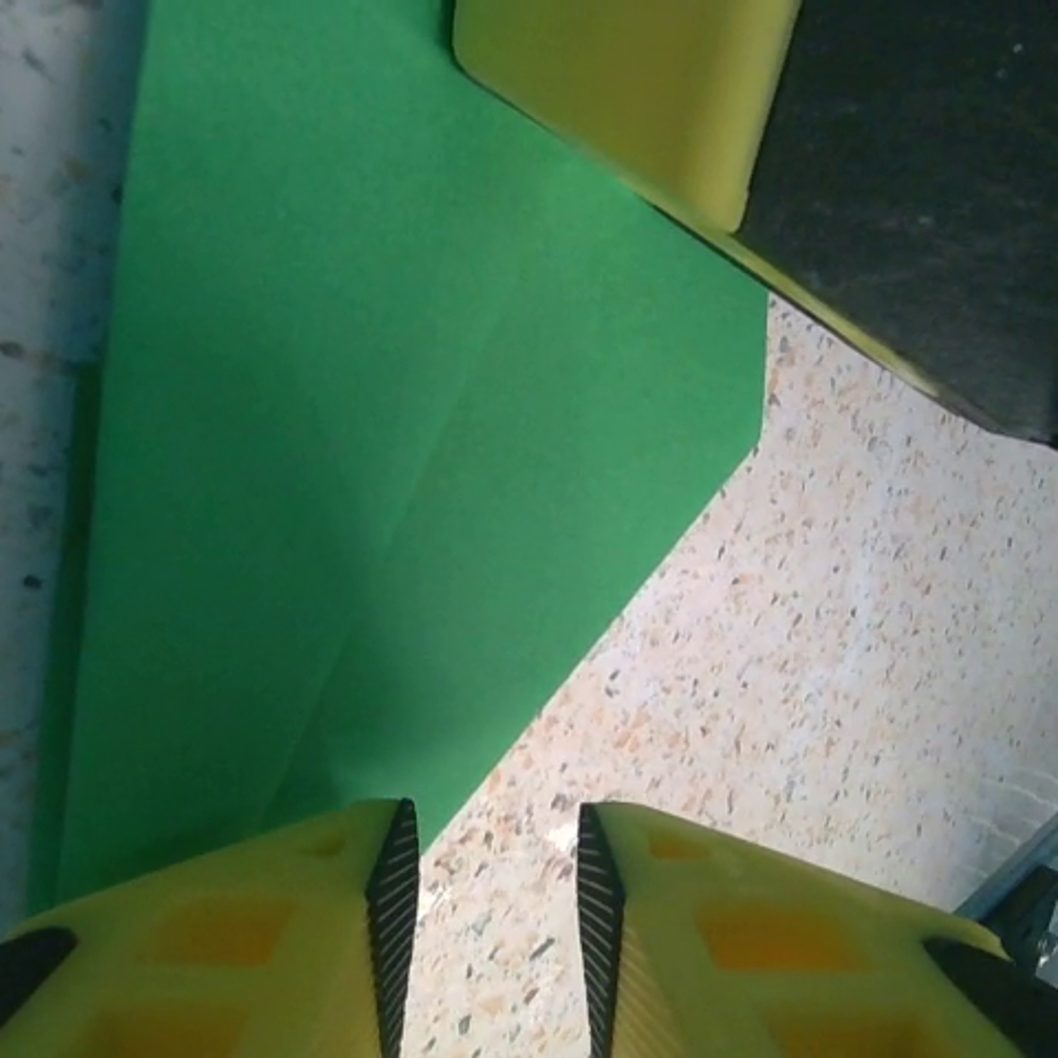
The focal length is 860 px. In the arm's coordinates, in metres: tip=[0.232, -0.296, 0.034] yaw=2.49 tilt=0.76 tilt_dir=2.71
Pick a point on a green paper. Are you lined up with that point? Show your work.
Green paper: pixel (375, 441)
Where the gripper would land if it went straight down: (371, 753)
Error right in the picture ≈ 0.003 m
Error up in the picture ≈ 0.041 m
Picture right, in the arm's axes = (cos(yaw), sin(yaw)) = (cos(2.49), sin(2.49)) = (-0.795, 0.606)
Picture up, in the arm's axes = (-sin(yaw), cos(yaw)) = (-0.606, -0.795)
Move = error right × picture right + error up × picture up = 0.003 × (-0.795, 0.606) + 0.041 × (-0.606, -0.795) = (-0.027, -0.031) m
New position = tip + move = (0.232, -0.296) + (-0.027, -0.031) = (0.205, -0.327) m
Distance to move = √((-0.027)² + (-0.031)²) = 0.041 m
Lined up (within 0.02 m)? 0.041 ≥ 0.02, so no
